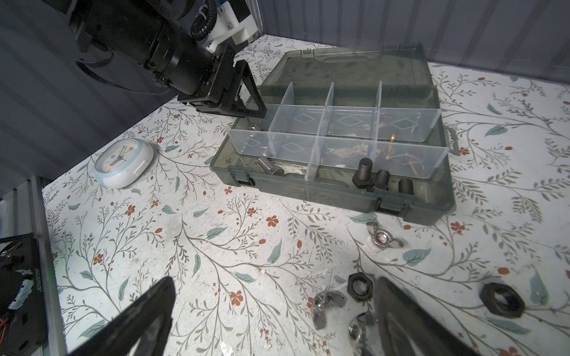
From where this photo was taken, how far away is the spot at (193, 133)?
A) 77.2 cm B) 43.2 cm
B)
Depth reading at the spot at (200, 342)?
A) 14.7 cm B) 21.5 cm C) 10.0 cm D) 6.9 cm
B)
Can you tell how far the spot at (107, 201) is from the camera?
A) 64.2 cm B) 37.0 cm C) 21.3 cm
B)
